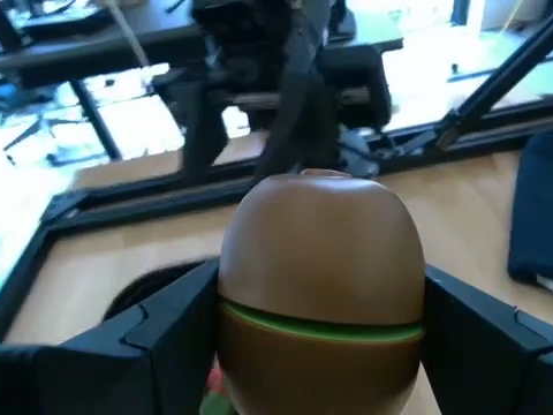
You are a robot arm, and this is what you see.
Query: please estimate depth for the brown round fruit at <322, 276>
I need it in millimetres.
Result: Around 79 millimetres.
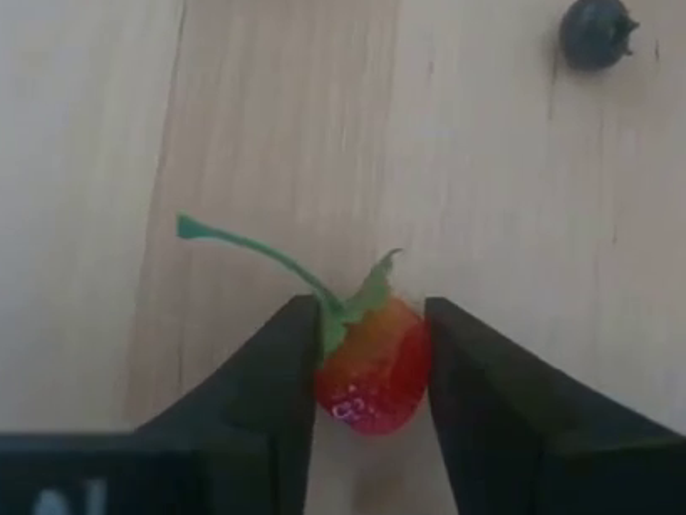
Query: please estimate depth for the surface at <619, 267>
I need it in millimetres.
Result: Around 113 millimetres.
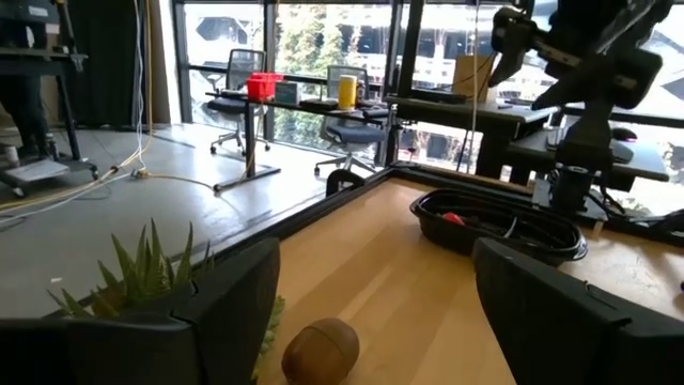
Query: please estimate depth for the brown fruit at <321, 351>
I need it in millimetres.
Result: Around 258 millimetres.
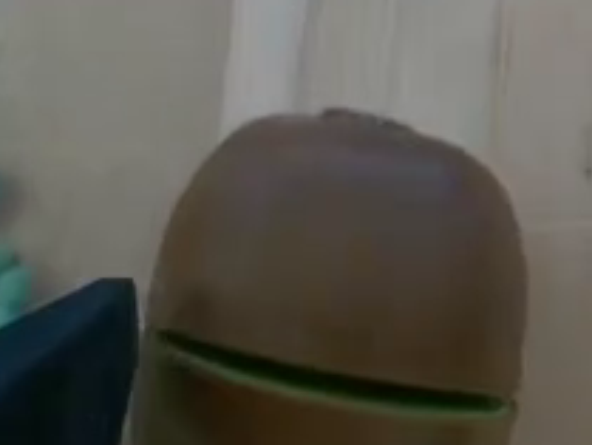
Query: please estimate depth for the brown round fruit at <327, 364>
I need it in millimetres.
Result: Around 108 millimetres.
